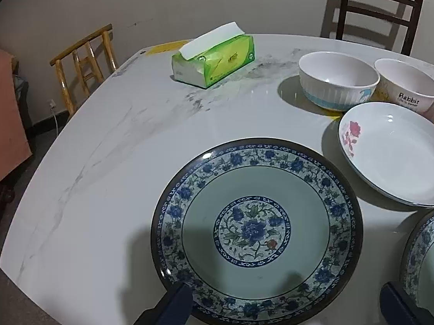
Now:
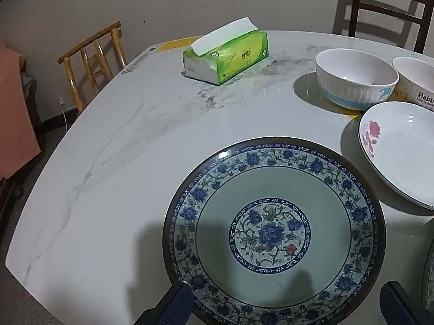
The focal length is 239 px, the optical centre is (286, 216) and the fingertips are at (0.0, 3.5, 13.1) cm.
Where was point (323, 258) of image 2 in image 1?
[302, 252]
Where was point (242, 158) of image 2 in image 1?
[226, 159]
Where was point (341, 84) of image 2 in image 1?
[322, 86]
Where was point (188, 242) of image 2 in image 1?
[174, 238]
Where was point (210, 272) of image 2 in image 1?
[195, 267]
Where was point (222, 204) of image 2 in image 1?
[207, 203]
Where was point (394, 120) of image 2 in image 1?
[374, 119]
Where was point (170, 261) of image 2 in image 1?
[158, 256]
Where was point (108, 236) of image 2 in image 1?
[100, 237]
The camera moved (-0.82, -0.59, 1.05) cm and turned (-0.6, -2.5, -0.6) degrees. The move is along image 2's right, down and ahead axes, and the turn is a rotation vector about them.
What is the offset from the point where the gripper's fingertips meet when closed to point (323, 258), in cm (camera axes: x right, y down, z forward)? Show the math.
Same point in image 1: (302, 252)
Lens distortion: small
With the camera's turn undone = (302, 252) rotated by (0.6, 2.5, 0.6) degrees = (312, 250)
Shift in x = 312 − 323 = -11 px
Pixels from centre = 312 − 286 = 26 px
Depth = (focal length × move right − pixels from centre × move ahead) / shift = (239 × (-0.82) − 26 × 1.05) / (-11) = (-195.98 − 27.3) / (-11) = -223.28 / (-11) = 20.3 cm
Right of the camera = (x − centre x) × depth / focal length = (323 − 286) × 20.3 / 239 = 3.1 cm
Down from the camera = (y − centre y) × depth / focal length = (258 − 216) × 20.3 / 239 = 3.6 cm
Offset = (right, down, depth) − fingertips = (3.1, 3.6, 20.3) − (0.0, 3.5, 13.1) = (3.1, 0.1, 7.2) cm
Between the fingers? no
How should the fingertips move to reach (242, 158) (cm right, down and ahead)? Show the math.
Same point in image 1: (226, 159)
Lens distortion: small
With the camera's turn undone = (226, 159) rotated by (0.6, 2.5, 0.6) degrees = (237, 156)
Shift in x = 237 − 242 = -5 px, too small to triangulate
Depth ≈ 24.4 cm
Right of the camera ≈ -4.7 cm
Down from the camera ≈ -6.1 cm
Offset = (right, down, depth) − fingertips = (-4.7, -6.1, 24.4) − (0.0, 3.5, 13.1) = (-4.7, -9.6, 11.3) cm
Between the fingers? no
